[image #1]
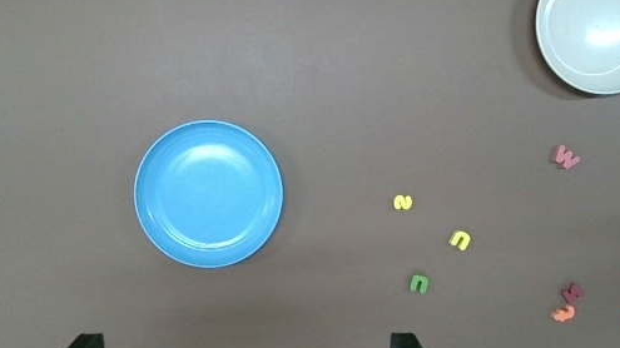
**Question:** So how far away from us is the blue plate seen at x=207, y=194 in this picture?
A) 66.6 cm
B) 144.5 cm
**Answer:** A) 66.6 cm

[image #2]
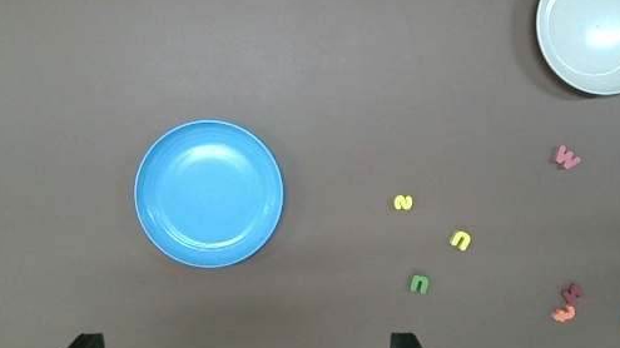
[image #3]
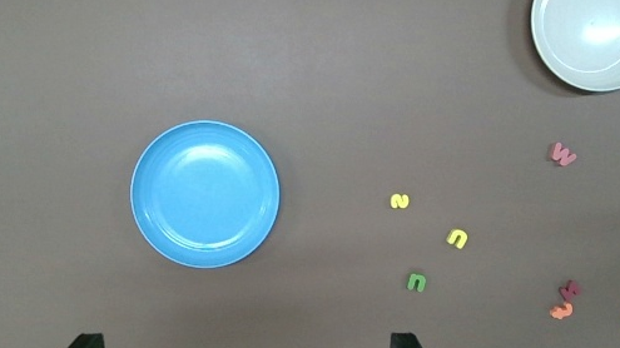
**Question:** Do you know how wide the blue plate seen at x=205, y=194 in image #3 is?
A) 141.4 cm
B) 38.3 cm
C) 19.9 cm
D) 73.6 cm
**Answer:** C) 19.9 cm

